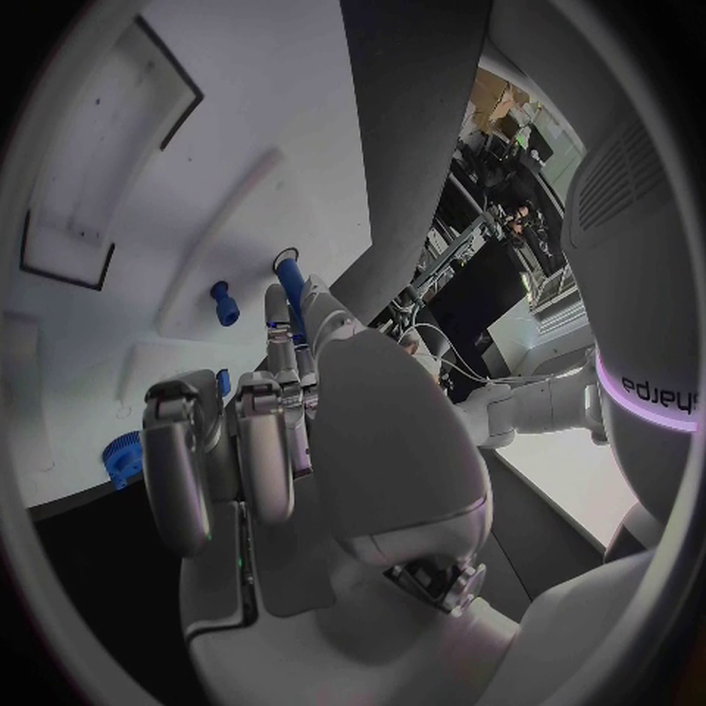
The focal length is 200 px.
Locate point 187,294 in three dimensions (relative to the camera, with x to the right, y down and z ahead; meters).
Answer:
(-0.095, -0.027, 0.092)

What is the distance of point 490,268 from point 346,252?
126.3 centimetres

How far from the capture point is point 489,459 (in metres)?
1.926

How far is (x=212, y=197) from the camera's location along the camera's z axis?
0.070 m

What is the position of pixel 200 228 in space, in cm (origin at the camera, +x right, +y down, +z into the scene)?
(-7.4, -5.0, 7.5)

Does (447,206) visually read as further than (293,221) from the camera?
Yes

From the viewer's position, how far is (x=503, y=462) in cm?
172.8

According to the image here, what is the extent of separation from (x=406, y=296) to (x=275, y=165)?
1132mm

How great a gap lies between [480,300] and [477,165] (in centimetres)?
147.0

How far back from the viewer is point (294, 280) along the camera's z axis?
133 millimetres

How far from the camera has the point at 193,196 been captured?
62 mm

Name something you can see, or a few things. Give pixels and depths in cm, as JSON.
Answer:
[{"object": "blue peg", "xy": [290, 281], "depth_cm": 13.2}]

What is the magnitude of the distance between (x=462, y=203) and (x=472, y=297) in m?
0.508

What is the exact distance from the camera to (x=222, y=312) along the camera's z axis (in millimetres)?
103

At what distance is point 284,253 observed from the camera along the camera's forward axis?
0.438 feet

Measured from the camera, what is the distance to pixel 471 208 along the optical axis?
3.136 ft

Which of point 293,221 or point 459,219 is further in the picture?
point 459,219

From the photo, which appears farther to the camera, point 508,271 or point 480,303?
point 480,303
